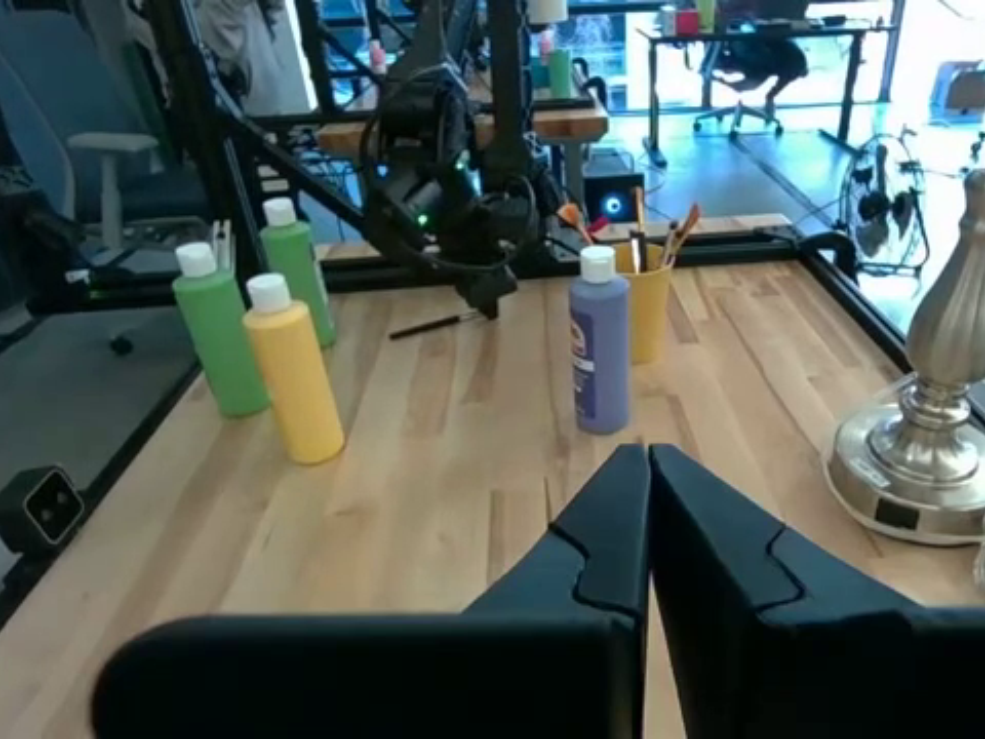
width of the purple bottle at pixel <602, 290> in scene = 4.6 centimetres
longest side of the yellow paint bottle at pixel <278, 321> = 16.2 centimetres
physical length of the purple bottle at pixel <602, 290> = 16.3 centimetres
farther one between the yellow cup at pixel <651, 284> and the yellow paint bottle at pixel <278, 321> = the yellow cup
